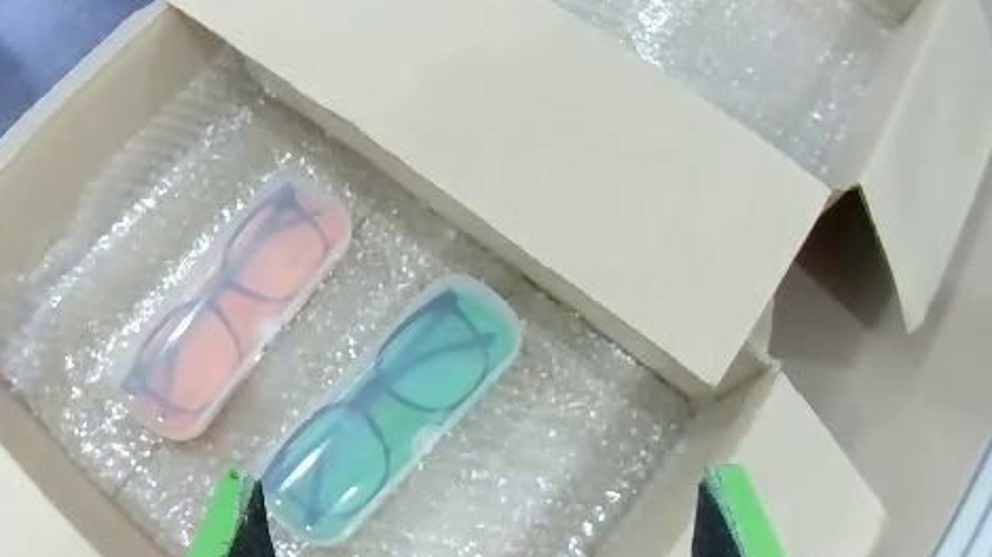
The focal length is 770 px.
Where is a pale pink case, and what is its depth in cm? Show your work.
Location: (237, 308)
Edges: (142, 422), (324, 191)
Apparent size = √((324 - 142)² + (422 - 191)²) = 294 px
Physical size ≈ 17.3 cm
Depth = focal length · physical size / apparent size = 770 · 17.3 / 294 = 45.3 cm
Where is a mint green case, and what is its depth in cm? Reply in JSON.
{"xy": [390, 405], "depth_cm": 38.1}
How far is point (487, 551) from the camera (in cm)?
38.9
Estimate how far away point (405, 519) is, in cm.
39.4
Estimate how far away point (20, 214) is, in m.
0.396
